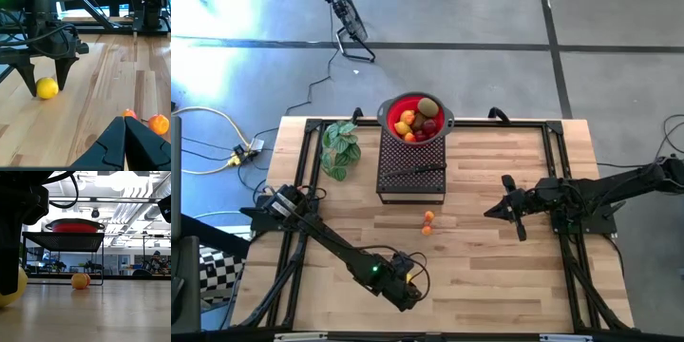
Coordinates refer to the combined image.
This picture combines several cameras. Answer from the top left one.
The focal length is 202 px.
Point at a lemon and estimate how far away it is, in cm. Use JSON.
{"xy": [47, 88], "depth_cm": 39.7}
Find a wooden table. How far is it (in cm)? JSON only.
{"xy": [92, 102], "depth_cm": 39.9}
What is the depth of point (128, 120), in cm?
9.9
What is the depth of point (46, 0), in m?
0.335
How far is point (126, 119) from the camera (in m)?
0.100
